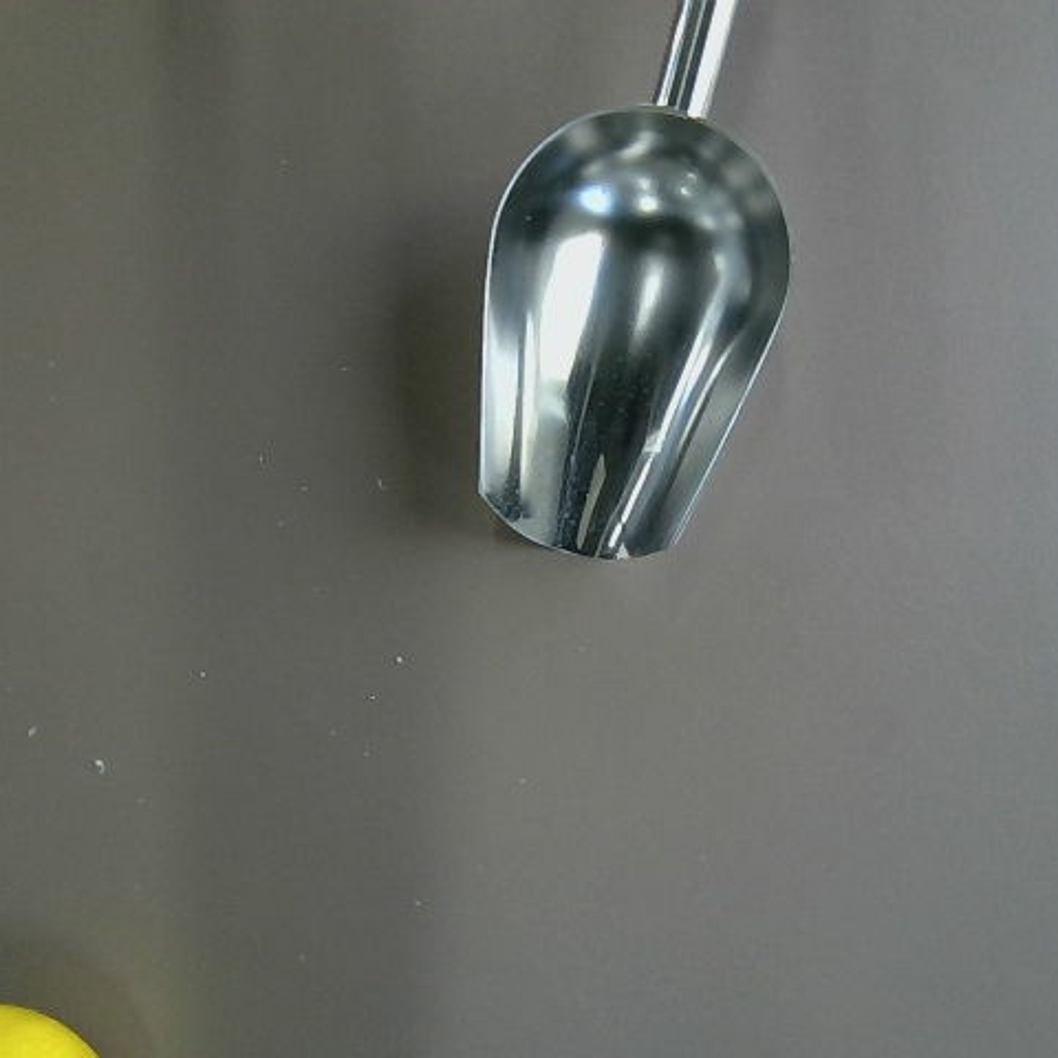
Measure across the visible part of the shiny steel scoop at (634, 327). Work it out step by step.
Real size ≈ 14.2 cm
Opposite edges: (625, 555), (644, 106)
Apparent size = √((644 - 625)² + (555 - 106)²) = 449 px
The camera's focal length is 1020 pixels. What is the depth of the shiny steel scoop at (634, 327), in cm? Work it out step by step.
Depth = focal length · real size / apparent size = 1020 · 14.2 / 449 = 32.3 cm
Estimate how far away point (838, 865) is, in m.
0.357
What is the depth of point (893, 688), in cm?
35.7
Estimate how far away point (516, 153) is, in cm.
36.1
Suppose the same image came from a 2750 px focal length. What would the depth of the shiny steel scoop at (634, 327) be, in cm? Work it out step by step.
Depth = focal length · real size / apparent size = 2750 · 14.2 / 449 = 87.0 cm
